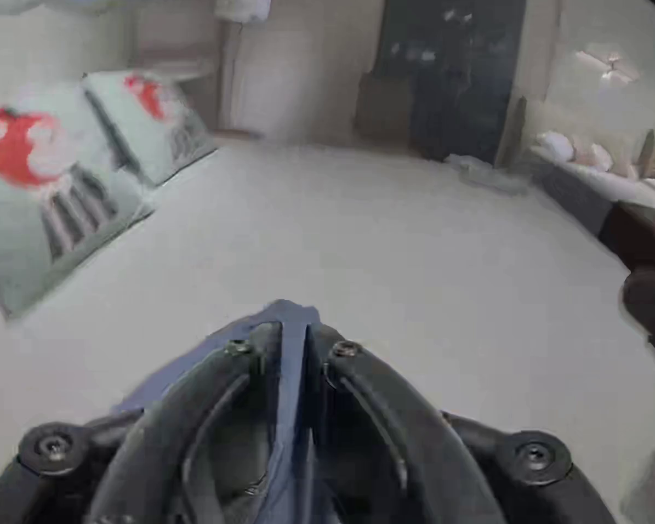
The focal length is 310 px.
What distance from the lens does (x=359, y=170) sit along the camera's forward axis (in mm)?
1088

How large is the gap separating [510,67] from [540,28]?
0.589 meters

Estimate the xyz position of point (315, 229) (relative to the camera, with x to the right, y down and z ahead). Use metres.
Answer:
(-0.026, -0.074, 0.711)

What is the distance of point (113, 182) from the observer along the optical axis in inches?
21.01

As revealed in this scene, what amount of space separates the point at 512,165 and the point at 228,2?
2938 millimetres

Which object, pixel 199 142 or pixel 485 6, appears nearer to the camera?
pixel 199 142

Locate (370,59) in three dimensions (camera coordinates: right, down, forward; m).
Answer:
(0.414, -1.743, 2.310)

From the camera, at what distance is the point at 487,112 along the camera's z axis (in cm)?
257.0

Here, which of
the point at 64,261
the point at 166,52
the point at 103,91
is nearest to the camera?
the point at 64,261

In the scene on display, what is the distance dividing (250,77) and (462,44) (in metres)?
1.999

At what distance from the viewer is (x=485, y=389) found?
40.4 centimetres

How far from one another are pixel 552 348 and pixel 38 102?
3.666ft

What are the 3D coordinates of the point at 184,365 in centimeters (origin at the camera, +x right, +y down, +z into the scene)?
(-18.5, 14.6, 38.1)

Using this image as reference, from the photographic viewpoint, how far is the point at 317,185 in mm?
921

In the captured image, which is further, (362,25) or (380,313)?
(362,25)

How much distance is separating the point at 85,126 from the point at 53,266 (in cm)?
34.3

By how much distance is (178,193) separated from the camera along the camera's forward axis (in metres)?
0.759

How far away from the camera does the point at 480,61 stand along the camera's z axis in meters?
2.277

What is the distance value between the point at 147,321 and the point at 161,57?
5.887 ft

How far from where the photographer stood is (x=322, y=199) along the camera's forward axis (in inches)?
33.41

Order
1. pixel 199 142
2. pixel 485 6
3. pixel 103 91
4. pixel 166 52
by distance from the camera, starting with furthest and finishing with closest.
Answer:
pixel 485 6 → pixel 166 52 → pixel 199 142 → pixel 103 91

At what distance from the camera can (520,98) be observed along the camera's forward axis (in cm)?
244.1
